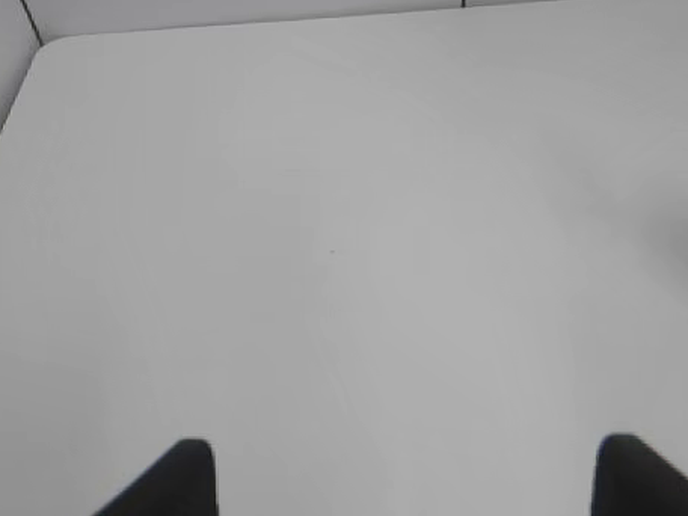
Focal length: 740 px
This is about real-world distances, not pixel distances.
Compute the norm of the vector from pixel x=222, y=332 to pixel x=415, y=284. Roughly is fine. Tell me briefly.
approx 0.12 meters

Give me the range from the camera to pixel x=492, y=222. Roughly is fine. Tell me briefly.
0.49 meters, roughly.

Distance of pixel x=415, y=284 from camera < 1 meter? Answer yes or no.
Yes.

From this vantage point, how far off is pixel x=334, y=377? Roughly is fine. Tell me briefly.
It's roughly 0.41 meters from the lens.

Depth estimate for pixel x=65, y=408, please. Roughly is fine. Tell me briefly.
That's 0.42 meters.

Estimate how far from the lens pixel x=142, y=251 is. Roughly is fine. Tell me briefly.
Estimated at 0.50 meters.

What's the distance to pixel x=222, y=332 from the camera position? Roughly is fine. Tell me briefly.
I'd estimate 0.44 meters.

